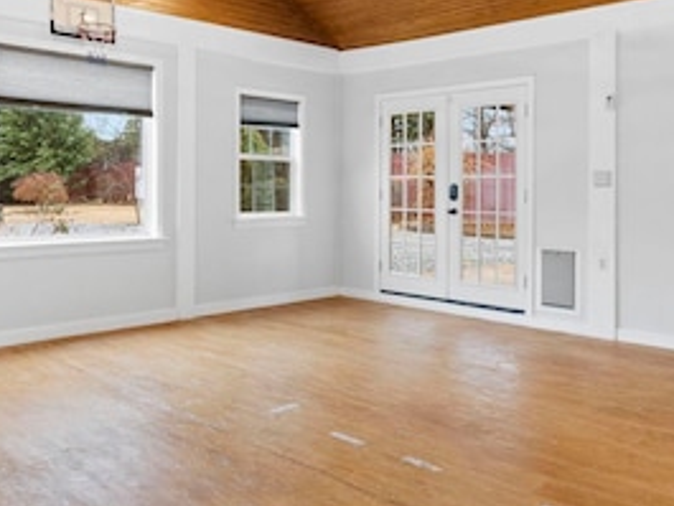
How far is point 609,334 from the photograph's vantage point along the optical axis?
250 inches

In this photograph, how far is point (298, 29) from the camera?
7.27 m

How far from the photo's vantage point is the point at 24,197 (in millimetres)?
5257

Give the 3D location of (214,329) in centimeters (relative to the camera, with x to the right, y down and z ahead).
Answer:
(-106, 63, 594)

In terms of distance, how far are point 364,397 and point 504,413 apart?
0.75m

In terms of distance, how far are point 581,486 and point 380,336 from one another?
2772mm

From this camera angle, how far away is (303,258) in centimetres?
756

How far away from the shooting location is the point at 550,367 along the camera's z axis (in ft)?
17.4

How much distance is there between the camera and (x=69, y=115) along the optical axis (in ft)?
17.8

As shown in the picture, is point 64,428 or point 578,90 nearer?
point 64,428

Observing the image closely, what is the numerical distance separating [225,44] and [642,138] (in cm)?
354

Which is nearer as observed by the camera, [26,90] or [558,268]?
[26,90]

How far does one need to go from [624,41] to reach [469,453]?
4.03m

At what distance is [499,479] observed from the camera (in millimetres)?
3304

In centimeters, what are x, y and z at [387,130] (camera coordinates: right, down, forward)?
(48, -130, 761)

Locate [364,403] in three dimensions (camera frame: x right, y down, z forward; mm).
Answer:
(118, 838, 4226)

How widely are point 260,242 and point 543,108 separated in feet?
9.21

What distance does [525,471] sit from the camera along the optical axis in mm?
3412

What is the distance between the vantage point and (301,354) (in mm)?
5254

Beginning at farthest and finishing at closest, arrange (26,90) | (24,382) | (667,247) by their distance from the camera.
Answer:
1. (667,247)
2. (26,90)
3. (24,382)

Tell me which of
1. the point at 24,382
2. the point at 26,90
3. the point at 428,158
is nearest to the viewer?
the point at 24,382

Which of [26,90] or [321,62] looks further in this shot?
[321,62]

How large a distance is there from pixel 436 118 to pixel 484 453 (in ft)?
14.2
